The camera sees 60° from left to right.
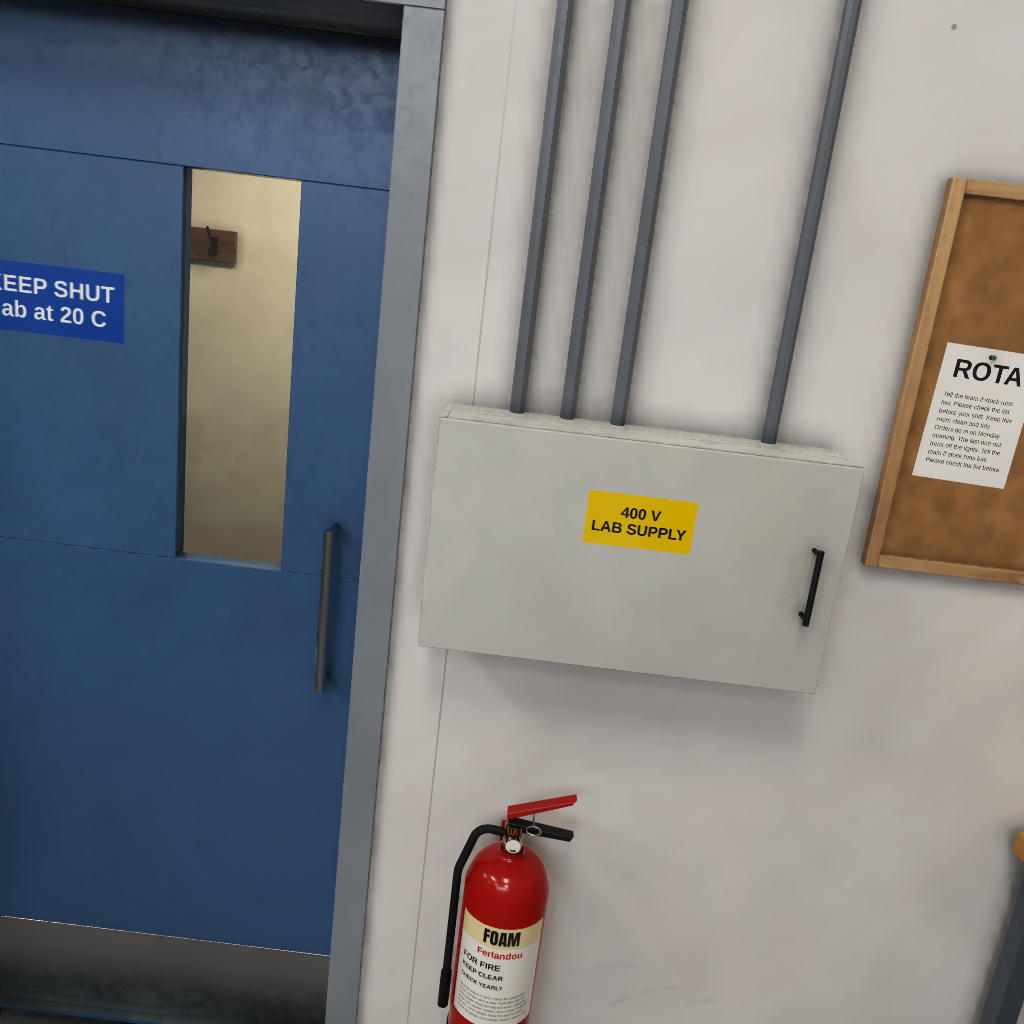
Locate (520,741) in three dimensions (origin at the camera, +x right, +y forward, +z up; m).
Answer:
(0.015, 1.575, -0.406)

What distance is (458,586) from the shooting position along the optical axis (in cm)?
134.4

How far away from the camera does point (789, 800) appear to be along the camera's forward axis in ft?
5.21

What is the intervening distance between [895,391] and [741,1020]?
3.993 ft

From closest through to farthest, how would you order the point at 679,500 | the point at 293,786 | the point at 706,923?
the point at 679,500 → the point at 706,923 → the point at 293,786

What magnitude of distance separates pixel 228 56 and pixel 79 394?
63.9cm

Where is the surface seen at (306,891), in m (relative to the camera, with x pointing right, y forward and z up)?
(-0.429, 1.861, -0.793)

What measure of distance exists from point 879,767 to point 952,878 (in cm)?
27.0

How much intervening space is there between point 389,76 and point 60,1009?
203.3 cm

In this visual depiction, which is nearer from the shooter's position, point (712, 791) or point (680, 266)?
point (680, 266)

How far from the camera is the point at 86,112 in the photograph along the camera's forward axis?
1.49 m

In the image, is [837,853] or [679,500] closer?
[679,500]

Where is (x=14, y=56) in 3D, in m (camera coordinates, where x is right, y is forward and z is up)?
(-0.821, 1.471, 0.752)

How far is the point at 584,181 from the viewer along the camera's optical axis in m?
1.34

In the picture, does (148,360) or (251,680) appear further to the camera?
(251,680)

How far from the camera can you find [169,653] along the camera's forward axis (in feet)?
5.69

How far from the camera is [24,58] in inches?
57.91

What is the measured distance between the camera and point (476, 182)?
4.402 ft

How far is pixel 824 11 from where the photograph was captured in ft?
4.16

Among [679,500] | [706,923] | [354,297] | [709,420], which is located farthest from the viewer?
[706,923]

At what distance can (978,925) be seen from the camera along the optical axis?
5.381ft

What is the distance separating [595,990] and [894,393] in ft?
4.02

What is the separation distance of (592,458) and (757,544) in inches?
10.89
